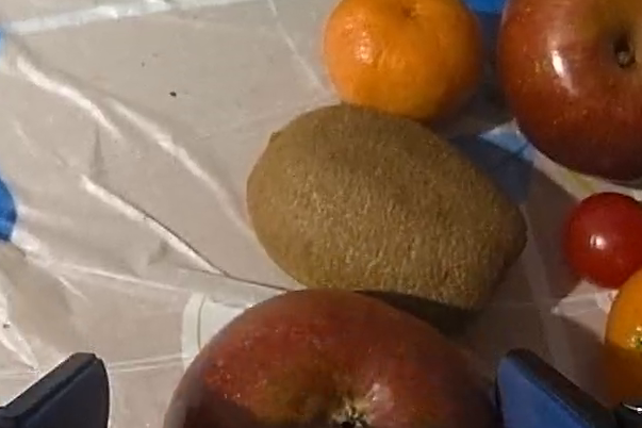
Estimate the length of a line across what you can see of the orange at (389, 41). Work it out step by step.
True size ≈ 4.4 cm
Edges: (326, 25), (484, 65)
Size in the image = √((484 - 326)² + (65 - 25)²) = 163 px
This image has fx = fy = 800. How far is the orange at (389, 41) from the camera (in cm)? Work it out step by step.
Depth = focal length × true size / size in the image = 800 × 4.4 / 163 = 21.6 cm
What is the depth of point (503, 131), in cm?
22.9
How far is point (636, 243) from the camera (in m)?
0.19
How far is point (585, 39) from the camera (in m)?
0.19
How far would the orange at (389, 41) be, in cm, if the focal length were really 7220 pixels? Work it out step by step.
Depth = focal length × true size / size in the image = 7220 × 4.4 / 163 = 194.9 cm
